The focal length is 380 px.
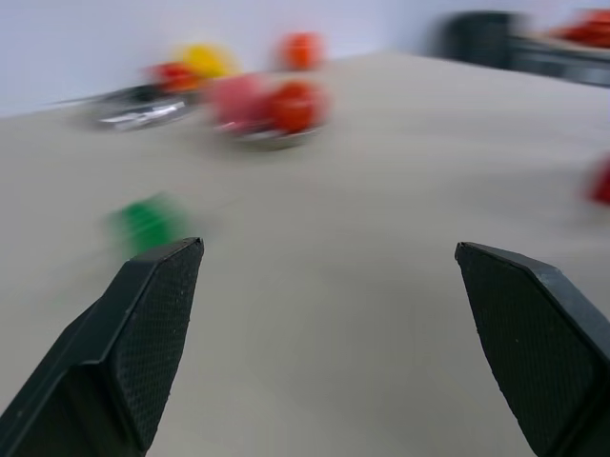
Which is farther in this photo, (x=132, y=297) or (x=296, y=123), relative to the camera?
(x=296, y=123)

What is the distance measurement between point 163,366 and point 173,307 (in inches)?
0.47

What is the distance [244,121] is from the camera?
0.445 metres

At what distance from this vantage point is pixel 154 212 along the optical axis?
256 mm

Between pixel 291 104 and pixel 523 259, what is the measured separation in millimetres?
382

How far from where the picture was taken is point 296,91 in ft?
1.410

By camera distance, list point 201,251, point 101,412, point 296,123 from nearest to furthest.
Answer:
point 101,412 < point 201,251 < point 296,123

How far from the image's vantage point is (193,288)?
0.097 metres

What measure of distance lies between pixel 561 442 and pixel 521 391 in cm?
1.1

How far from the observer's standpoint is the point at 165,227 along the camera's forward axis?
0.838ft

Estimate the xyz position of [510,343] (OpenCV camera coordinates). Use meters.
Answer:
(0.043, 0.024, 0.077)

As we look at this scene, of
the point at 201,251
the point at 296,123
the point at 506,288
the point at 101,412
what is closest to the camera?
the point at 101,412

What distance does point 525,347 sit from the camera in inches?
2.84

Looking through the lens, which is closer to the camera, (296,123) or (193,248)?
(193,248)

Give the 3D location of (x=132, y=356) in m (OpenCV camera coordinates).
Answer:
(-0.029, 0.021, 0.062)

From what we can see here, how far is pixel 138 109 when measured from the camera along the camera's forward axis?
51.8 centimetres

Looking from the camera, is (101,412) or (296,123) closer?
(101,412)

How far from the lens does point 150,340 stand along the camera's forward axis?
0.223 feet

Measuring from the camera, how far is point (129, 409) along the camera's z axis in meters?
0.061

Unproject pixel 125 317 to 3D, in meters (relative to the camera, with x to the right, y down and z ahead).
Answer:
(-0.030, 0.015, 0.062)
